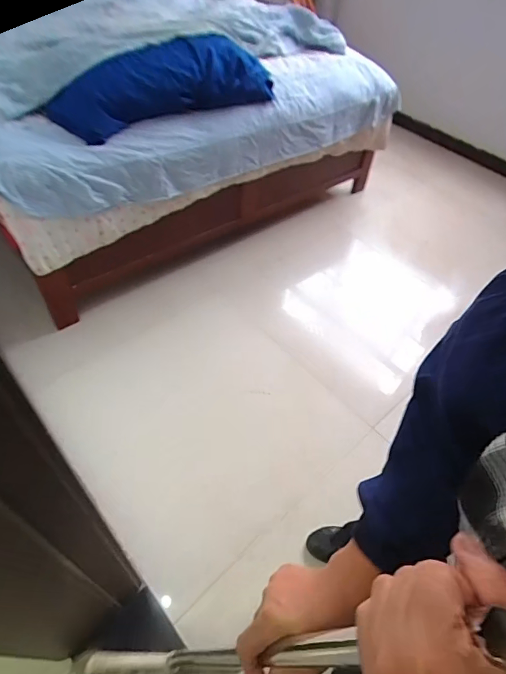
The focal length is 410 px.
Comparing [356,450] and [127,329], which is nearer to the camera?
[356,450]

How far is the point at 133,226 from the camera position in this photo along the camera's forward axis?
51.67 inches

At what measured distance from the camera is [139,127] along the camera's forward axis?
3.966ft

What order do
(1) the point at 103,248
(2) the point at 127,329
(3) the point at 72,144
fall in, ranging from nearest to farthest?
(3) the point at 72,144 < (1) the point at 103,248 < (2) the point at 127,329

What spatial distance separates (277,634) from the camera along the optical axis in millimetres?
347

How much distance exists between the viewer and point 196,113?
4.227 feet

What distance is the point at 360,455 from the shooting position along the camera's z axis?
124.3cm

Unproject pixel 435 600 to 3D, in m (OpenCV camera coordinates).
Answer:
(0.084, 0.121, 0.187)

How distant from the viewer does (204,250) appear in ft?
5.550

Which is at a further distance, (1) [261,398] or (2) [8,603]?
(1) [261,398]

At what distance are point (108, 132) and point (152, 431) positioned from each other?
930 mm

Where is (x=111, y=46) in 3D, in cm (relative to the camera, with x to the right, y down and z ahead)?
(-43.9, -90.2, 126.0)

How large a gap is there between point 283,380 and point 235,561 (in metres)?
0.558

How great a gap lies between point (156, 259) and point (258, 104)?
2.148ft

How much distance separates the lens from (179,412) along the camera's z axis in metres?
1.328

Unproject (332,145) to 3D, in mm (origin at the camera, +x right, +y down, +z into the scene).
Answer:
(333, -805, 1704)

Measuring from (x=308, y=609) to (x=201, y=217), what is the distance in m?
1.382

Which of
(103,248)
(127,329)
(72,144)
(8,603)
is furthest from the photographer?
(127,329)

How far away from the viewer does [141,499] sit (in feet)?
3.660

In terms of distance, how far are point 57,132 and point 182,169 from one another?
36.8cm

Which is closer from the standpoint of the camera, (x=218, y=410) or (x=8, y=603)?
(x=8, y=603)

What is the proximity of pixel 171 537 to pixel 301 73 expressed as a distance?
1636 mm

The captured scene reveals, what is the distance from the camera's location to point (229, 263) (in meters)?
1.840
